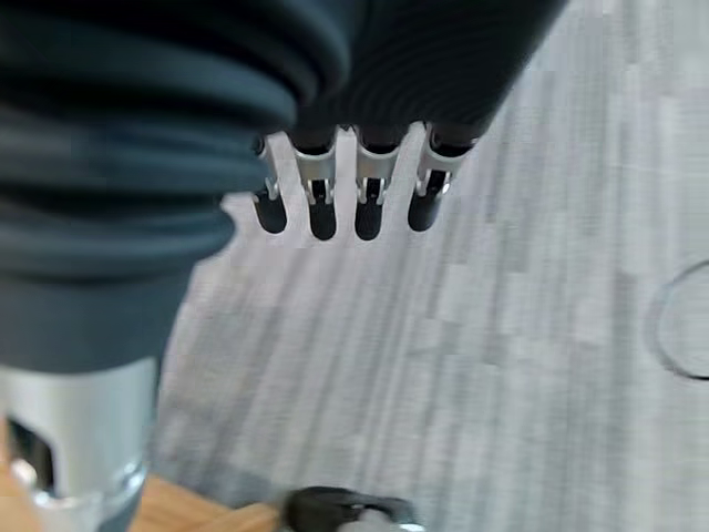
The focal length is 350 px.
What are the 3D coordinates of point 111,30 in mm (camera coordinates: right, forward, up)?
(-28, 43, 31)

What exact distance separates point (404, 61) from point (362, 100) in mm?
14

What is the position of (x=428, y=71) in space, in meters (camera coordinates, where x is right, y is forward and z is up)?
(0.020, 0.078, 0.047)

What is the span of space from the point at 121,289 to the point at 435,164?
12.2 cm

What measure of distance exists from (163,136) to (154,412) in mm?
65

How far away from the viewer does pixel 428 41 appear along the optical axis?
0.231 ft

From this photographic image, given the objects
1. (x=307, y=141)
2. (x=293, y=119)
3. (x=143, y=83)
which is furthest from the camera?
(x=307, y=141)

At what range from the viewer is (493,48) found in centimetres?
7.3

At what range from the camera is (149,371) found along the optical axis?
7.5cm

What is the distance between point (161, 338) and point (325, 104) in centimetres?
6.5

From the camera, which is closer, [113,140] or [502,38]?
[113,140]

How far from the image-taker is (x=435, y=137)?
0.12m

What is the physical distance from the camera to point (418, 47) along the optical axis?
2.81 inches

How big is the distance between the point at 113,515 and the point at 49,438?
0.03 m

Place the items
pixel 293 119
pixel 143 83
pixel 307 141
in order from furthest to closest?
1. pixel 307 141
2. pixel 293 119
3. pixel 143 83

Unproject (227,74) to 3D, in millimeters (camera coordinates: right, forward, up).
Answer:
(-17, 53, 31)

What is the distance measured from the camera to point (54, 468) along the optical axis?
0.209 feet

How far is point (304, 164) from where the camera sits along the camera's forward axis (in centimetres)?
16.1

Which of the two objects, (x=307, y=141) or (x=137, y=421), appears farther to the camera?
(x=307, y=141)

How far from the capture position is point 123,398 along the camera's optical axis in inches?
2.60

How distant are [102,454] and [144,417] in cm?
1.5

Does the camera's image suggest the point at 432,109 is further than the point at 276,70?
Yes

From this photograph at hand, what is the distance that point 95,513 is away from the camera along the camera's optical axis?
0.240 ft
